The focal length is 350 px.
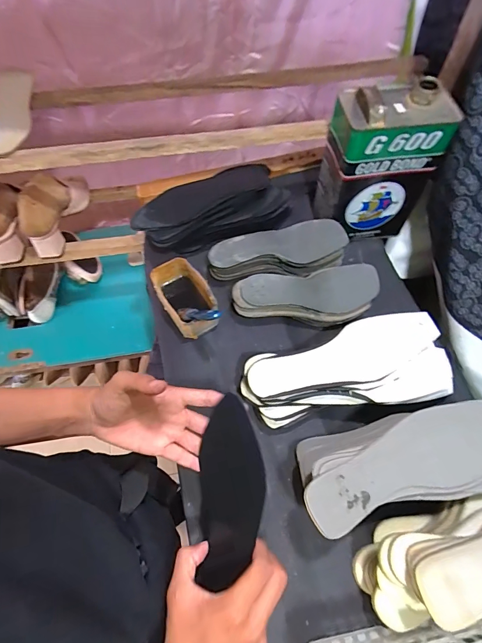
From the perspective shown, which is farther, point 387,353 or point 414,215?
point 414,215

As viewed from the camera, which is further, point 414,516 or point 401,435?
point 414,516

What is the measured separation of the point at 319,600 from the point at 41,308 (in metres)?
0.844

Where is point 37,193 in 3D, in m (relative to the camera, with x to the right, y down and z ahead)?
(-0.395, -0.248, 0.679)

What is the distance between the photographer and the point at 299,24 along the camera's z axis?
33.43 inches

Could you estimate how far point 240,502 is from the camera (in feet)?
1.539

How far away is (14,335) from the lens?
2.984 feet

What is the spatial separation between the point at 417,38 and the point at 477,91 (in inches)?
15.76

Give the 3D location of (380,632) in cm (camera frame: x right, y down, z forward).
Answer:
(16.5, 36.9, 41.5)

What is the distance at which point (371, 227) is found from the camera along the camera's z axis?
660 millimetres

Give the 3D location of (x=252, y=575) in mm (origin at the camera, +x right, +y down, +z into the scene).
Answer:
(11, 241, 332)

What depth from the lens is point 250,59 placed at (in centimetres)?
92.0

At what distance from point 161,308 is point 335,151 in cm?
41.6

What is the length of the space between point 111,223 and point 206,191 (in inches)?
27.31

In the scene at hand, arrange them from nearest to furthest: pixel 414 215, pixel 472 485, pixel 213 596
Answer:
pixel 213 596 → pixel 472 485 → pixel 414 215

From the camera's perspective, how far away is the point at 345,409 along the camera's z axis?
0.559 m

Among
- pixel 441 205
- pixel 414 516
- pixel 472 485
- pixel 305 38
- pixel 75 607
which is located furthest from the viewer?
pixel 305 38

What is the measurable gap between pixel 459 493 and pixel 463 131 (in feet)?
1.584

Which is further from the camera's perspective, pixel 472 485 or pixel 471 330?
pixel 471 330

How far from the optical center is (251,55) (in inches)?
35.83

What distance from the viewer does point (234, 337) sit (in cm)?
61.3

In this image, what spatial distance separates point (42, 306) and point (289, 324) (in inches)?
25.54

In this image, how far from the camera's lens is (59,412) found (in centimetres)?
37.7
